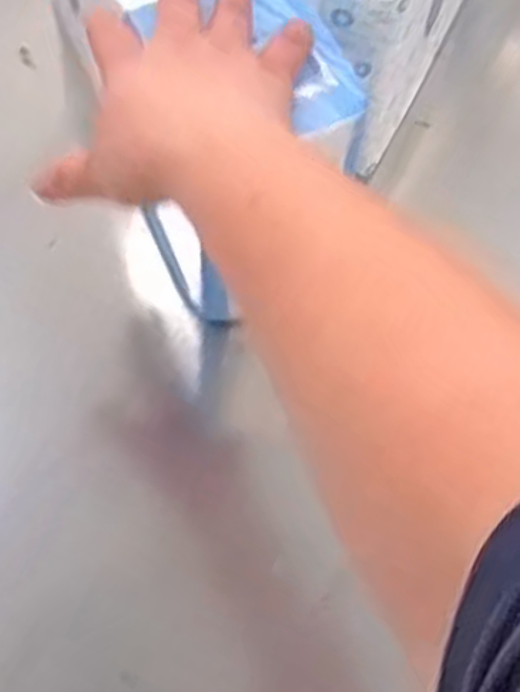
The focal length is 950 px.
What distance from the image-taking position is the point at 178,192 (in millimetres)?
345

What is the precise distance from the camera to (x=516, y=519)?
0.721ft

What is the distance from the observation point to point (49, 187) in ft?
1.40

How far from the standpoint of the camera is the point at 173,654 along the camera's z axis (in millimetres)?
452

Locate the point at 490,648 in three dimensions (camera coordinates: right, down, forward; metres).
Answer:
(0.049, 0.064, 0.207)

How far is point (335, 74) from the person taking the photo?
432 millimetres

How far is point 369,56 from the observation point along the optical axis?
497 millimetres

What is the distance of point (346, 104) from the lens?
0.42 meters

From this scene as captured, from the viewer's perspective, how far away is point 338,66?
43.5cm

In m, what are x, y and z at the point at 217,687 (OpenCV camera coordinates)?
(-0.020, 0.156, 0.445)

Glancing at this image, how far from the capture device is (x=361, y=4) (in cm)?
47.1

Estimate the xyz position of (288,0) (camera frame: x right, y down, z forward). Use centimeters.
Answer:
(1.4, -16.9, 45.5)
